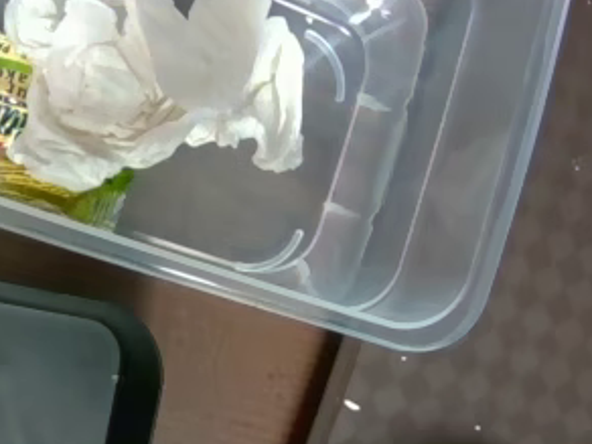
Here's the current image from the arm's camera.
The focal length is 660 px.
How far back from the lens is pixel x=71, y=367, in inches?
9.3 in.

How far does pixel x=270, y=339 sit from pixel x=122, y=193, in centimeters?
8.7 cm.

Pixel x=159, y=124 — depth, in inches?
7.7 in.

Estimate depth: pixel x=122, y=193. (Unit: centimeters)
22.4 cm.

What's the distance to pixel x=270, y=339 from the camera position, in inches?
10.5 in.

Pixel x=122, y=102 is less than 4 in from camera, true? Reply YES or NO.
NO.

